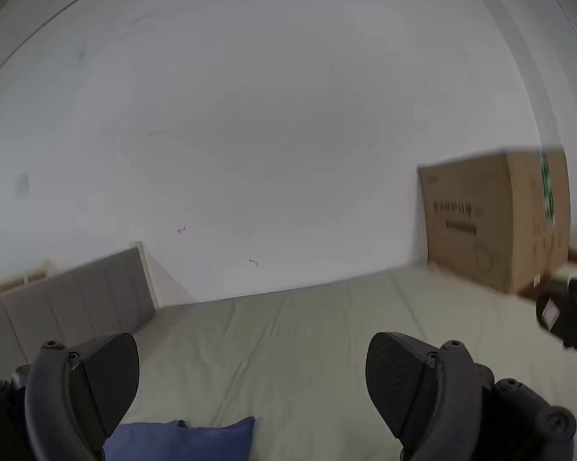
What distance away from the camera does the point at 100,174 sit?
1.080m

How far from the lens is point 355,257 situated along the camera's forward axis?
117.5 cm

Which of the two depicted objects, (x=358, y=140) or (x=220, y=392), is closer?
(x=220, y=392)

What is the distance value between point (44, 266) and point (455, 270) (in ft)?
8.390

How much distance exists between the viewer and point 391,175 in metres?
1.135

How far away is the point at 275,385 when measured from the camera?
1.688ft

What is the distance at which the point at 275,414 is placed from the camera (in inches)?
16.50

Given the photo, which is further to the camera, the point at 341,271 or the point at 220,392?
the point at 341,271

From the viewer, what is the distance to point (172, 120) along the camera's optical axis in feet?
3.511

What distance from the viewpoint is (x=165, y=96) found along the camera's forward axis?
3.448ft

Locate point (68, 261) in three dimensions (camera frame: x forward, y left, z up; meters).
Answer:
(1.121, 1.435, -0.217)

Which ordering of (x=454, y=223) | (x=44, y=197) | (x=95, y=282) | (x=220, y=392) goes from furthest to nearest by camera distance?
(x=44, y=197) → (x=454, y=223) → (x=95, y=282) → (x=220, y=392)

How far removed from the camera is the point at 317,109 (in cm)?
108.6

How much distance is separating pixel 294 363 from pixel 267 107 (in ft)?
3.560

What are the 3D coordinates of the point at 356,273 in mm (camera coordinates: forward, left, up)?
(1186, -348, -216)

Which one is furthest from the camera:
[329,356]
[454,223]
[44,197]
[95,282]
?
[44,197]

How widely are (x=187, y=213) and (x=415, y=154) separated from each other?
1.211 meters

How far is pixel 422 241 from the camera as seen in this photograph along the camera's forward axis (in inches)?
46.39

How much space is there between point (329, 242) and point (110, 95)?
60.51 inches

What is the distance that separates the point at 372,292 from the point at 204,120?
111.2 cm

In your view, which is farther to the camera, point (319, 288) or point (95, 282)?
point (319, 288)

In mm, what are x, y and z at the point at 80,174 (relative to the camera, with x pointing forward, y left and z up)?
(1071, 1254, 353)

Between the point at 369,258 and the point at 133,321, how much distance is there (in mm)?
1158
